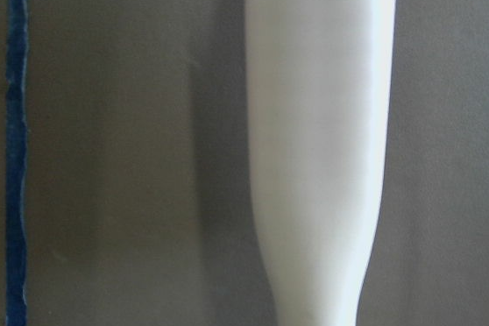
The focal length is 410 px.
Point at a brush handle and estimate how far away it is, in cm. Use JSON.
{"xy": [320, 13], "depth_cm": 11.6}
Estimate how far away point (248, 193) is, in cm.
18.9
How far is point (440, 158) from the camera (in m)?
0.189
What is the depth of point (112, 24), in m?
0.180
